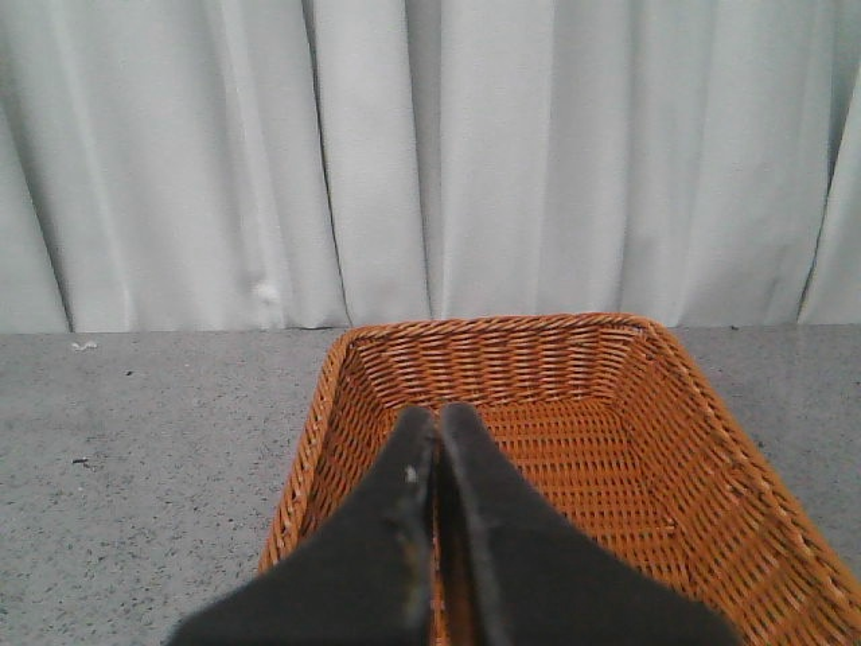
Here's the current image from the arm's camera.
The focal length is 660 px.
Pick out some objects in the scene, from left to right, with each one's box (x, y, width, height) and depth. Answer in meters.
- white curtain: [0, 0, 861, 332]; 0.590 m
- brown wicker basket: [260, 314, 601, 332]; 0.469 m

